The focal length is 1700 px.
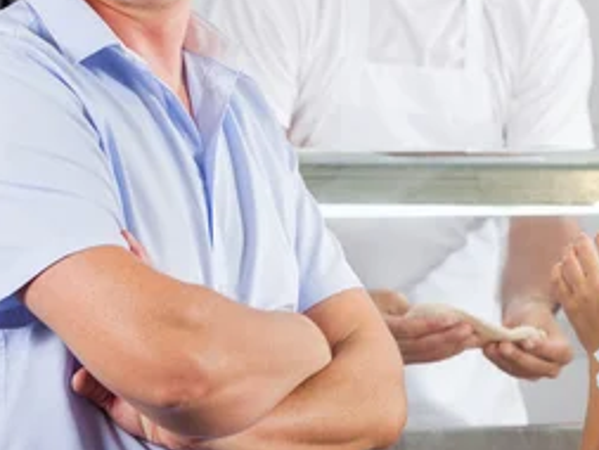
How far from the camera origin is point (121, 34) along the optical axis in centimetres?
186

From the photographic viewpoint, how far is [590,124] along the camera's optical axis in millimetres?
4106

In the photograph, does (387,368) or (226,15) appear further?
(226,15)

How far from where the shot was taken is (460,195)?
2.25m

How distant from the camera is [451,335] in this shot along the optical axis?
2.38 metres

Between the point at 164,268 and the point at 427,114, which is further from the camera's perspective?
the point at 427,114

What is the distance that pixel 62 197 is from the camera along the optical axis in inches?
64.1

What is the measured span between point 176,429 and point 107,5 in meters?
0.49

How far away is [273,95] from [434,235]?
1.33 metres

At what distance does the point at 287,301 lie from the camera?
6.23ft

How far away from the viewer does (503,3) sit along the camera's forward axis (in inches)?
150

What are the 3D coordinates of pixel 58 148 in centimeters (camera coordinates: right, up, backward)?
(-23, 7, -166)

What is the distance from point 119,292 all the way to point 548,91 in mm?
2289

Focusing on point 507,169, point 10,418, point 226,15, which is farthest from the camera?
point 226,15

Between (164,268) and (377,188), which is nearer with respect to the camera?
(164,268)

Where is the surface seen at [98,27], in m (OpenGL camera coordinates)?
(-0.21, 0.21, -1.78)

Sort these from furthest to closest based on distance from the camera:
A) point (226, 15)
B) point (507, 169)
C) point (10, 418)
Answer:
point (226, 15)
point (507, 169)
point (10, 418)

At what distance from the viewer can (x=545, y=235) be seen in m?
2.29

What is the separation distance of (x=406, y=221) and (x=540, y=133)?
144 centimetres

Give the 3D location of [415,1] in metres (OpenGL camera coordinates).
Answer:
(0.26, 0.50, -3.80)

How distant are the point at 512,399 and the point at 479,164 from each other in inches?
14.3

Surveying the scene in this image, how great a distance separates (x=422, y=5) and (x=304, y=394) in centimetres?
215

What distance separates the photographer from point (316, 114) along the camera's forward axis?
3701 mm
